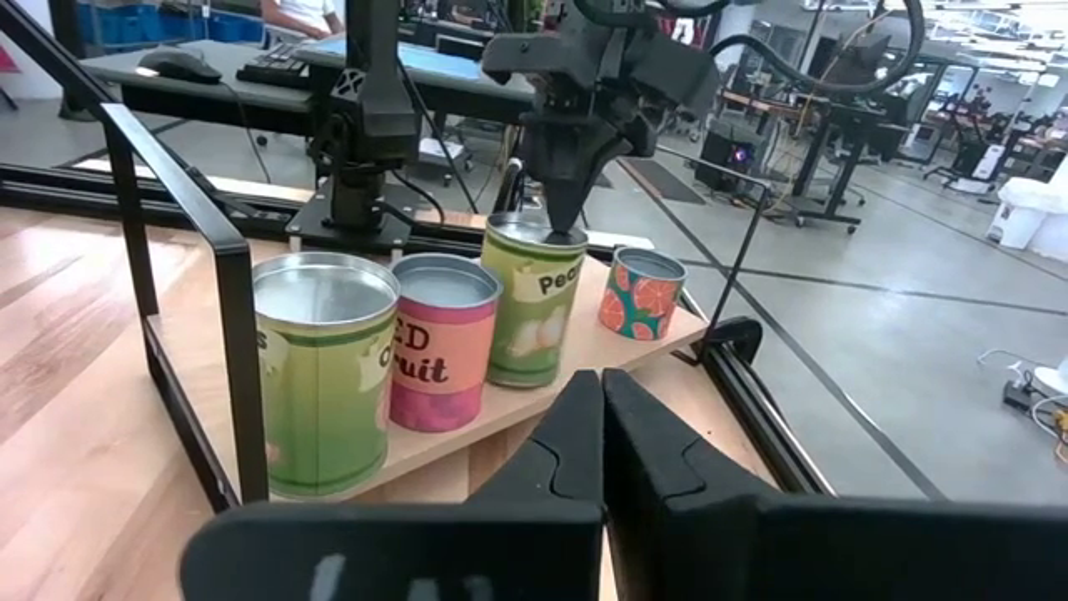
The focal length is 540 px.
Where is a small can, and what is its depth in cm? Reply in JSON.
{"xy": [451, 291], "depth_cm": 30.3}
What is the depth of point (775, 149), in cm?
444.4
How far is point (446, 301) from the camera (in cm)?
29.0
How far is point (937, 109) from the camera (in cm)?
447.3
